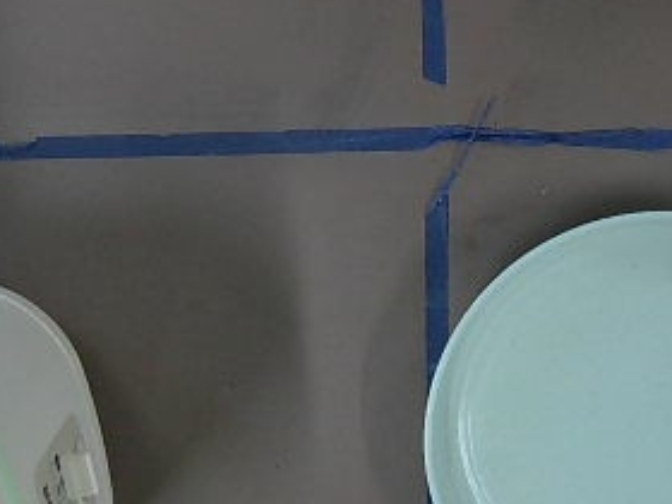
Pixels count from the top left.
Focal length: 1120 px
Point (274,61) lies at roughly 0.478 metres from the camera.
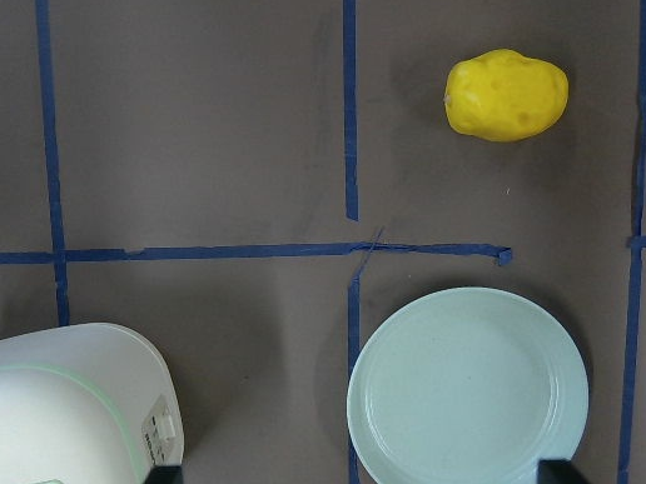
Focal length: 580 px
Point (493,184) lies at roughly 0.484 metres from the camera.
